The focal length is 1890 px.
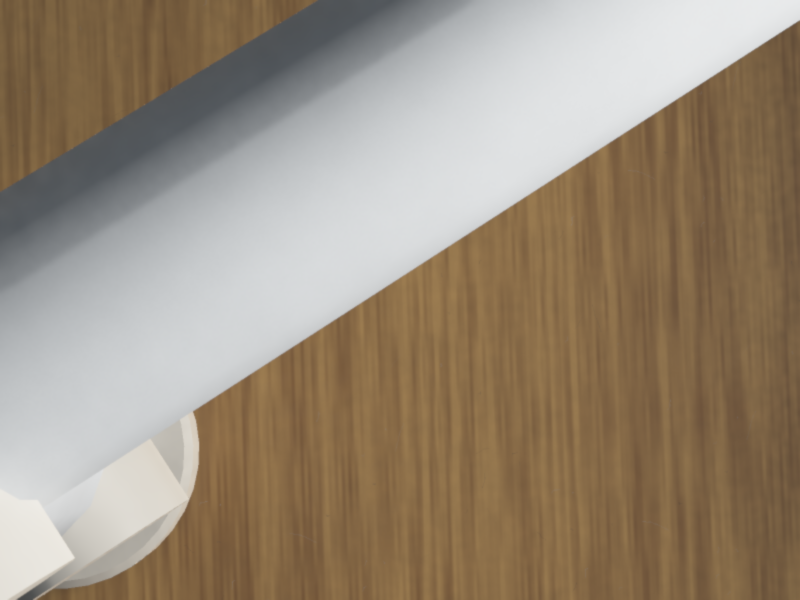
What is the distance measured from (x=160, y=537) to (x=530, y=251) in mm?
236

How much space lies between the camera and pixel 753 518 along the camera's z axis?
96.3 cm

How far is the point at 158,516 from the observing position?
82.9 cm

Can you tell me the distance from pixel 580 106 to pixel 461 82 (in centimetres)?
3.7

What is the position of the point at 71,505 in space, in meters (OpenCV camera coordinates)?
(-0.130, 0.082, 0.749)

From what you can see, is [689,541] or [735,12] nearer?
[735,12]

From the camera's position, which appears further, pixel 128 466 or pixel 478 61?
pixel 128 466

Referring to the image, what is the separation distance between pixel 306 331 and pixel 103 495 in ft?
1.08

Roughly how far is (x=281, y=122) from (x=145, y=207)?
41 millimetres

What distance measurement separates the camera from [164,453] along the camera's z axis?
0.93m

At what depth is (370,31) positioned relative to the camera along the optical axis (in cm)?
49.9

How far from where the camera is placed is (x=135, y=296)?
1.562 feet

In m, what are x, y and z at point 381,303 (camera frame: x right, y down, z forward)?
(-0.009, 0.002, 0.968)

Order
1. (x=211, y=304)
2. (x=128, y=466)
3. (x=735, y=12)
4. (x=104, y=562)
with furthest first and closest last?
(x=104, y=562) > (x=128, y=466) > (x=735, y=12) > (x=211, y=304)

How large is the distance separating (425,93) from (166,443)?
0.47m

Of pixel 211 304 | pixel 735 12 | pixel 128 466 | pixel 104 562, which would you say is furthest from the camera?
pixel 104 562

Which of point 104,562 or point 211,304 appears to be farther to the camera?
point 104,562

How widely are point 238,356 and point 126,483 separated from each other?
0.34 m

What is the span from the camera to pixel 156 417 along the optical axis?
0.50 m

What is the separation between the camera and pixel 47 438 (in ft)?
1.57

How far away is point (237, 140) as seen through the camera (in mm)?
486

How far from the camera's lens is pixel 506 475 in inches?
37.96

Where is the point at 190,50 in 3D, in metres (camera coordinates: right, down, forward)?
(-0.108, -0.129, 0.974)
